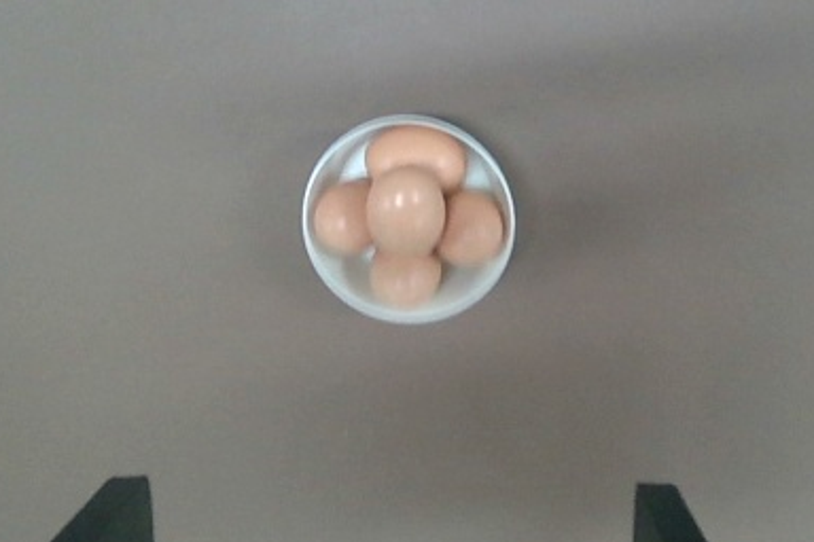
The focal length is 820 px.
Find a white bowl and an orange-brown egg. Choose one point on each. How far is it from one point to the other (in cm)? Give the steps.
White bowl: at (465, 286), depth: about 47.8 cm
Orange-brown egg: at (475, 231), depth: about 45.7 cm
Difference across the image: about 3.3 cm
Depth difference = 47.8 - 45.7 = 2.1 cm
Distance = sqrt(difference across the image^2 + depth difference^2) = sqrt(3.3^2 + 2.1^2) = 3.9 cm
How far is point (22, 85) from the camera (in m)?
0.497
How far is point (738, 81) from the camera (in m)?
0.476
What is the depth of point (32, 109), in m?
0.500
